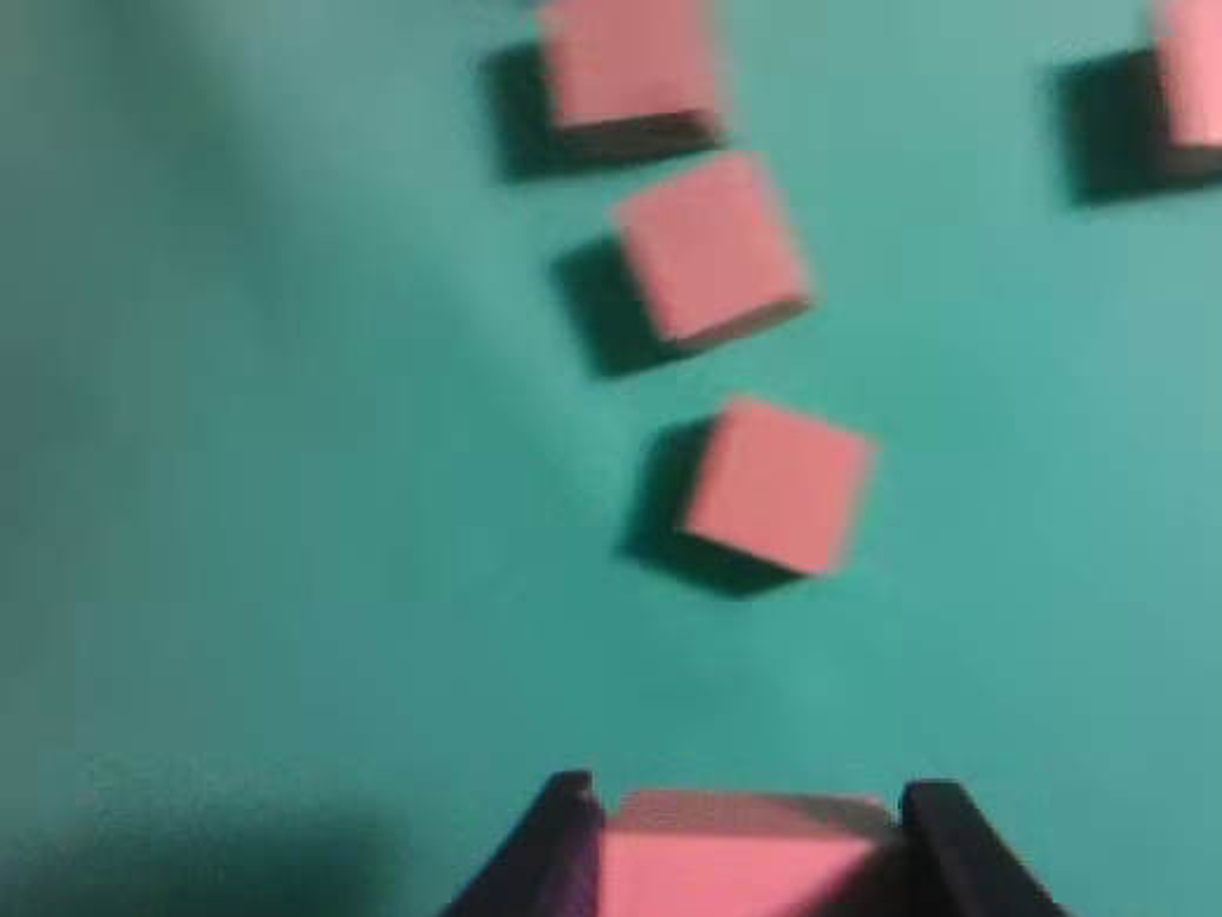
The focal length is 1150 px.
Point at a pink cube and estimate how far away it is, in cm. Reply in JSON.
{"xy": [708, 236], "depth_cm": 24.0}
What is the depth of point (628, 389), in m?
0.272
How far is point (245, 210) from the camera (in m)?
0.282
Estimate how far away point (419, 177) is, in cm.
27.7
